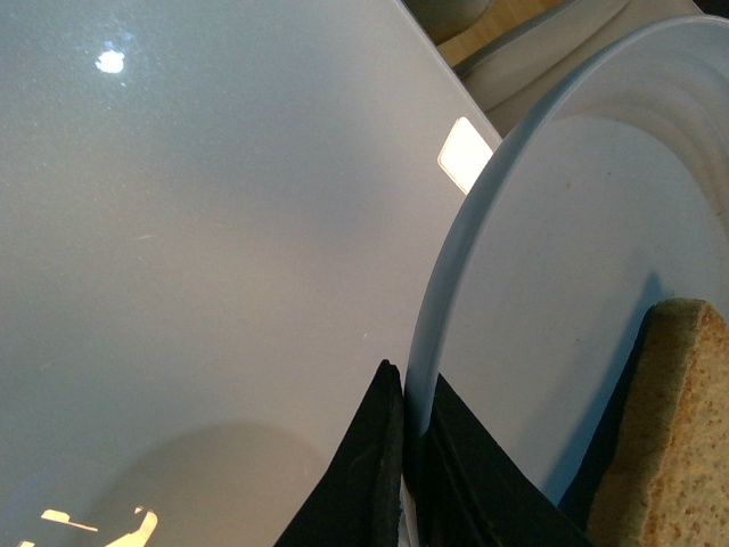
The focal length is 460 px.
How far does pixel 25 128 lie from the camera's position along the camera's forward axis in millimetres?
286

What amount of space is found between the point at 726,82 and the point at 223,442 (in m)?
0.361

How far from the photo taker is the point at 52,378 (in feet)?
0.961

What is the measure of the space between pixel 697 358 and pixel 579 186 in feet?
0.230

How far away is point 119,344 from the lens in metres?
0.316

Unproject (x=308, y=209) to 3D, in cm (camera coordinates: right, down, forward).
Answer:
(-5.1, -6.5, 41.8)

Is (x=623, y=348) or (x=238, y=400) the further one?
(x=238, y=400)

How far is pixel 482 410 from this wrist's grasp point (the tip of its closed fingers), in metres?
0.032

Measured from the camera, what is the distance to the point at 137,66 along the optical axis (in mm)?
333

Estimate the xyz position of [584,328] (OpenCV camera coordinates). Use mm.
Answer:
(68, 15, 140)

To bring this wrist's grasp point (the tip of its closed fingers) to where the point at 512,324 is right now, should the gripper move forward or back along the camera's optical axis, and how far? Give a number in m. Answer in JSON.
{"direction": "forward", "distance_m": 0.021}

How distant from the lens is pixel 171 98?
346 mm

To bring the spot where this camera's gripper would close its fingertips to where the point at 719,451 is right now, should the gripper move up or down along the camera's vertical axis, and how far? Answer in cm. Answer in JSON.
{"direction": "down", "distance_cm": 3.3}

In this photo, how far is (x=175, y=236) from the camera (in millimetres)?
343

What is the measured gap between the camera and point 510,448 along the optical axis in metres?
0.126

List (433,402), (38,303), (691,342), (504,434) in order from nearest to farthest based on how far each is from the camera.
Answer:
(433,402), (504,434), (691,342), (38,303)

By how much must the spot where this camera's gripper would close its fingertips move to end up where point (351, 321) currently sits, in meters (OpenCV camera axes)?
(-0.020, 0.019, 0.336)

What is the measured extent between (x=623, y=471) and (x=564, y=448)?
1.8 centimetres

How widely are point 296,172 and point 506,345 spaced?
12.92 inches

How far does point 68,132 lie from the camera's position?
0.301 m

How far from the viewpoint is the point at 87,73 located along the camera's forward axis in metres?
0.311

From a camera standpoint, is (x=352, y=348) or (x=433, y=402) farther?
(x=352, y=348)

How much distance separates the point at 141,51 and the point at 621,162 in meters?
0.340

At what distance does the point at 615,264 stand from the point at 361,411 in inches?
4.23

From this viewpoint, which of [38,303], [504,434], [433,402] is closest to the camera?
[433,402]

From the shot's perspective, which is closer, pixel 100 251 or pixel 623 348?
pixel 623 348

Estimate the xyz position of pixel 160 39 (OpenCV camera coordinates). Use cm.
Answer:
(-15.5, -18.3, 34.3)
